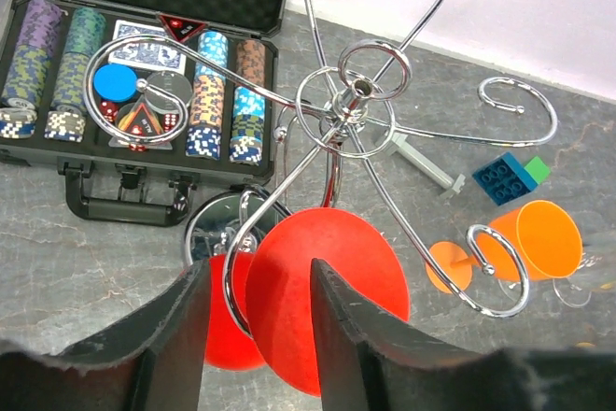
The horizontal direction the blue block located at (504, 178) must move in the image to reach the orange foot disc located at (326, 234) is left.
toward the blue block located at (504, 178), the camera-relative depth direction for the orange foot disc located at (326, 234): farther
